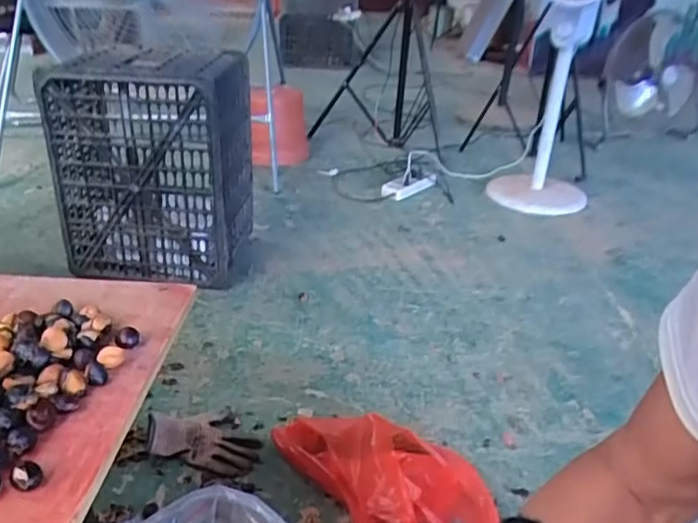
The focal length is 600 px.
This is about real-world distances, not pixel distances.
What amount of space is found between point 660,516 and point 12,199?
6.607 feet

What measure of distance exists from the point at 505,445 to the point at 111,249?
96.5 centimetres

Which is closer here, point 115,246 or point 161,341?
point 161,341

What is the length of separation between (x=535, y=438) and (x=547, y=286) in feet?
1.814

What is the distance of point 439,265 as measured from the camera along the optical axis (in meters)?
1.559

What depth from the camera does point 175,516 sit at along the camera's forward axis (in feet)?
1.779

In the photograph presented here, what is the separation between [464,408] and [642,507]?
2.466 ft

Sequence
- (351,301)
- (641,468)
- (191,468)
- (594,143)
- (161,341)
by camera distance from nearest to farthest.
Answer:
(641,468) → (161,341) → (191,468) → (351,301) → (594,143)

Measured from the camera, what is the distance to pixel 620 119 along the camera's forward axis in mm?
2688

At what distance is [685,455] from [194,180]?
1115 millimetres

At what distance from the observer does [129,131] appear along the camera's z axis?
1257 mm

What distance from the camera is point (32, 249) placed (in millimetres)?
1593

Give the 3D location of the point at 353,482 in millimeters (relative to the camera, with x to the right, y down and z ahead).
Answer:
(5, 300, 817)

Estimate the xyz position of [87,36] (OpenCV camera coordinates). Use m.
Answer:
(-1.009, -0.871, 2.251)

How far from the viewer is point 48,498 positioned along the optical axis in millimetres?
382

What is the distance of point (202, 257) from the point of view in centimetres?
138.1

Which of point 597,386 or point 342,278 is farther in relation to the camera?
point 342,278

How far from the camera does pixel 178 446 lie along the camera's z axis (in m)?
0.953

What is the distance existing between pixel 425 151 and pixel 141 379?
2.024 metres

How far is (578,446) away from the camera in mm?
1037

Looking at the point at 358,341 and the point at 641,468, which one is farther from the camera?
the point at 358,341

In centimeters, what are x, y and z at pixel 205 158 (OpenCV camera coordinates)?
(-30.7, -22.0, 126.0)

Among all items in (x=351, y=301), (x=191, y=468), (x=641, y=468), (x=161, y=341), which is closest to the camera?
(x=641, y=468)
